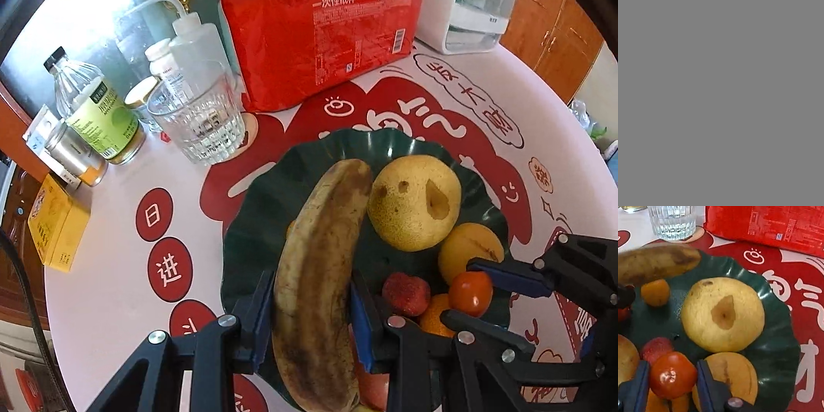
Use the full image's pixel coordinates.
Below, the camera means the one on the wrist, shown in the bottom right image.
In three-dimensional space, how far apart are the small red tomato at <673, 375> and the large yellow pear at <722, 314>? About 6.8 cm
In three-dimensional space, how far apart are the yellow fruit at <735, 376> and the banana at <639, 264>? About 10.7 cm
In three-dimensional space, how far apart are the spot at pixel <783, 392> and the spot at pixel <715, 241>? About 24.3 cm
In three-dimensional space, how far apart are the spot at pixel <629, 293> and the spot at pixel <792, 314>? About 18.8 cm
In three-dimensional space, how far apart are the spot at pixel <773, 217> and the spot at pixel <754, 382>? About 23.2 cm
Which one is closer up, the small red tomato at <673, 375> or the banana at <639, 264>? The small red tomato
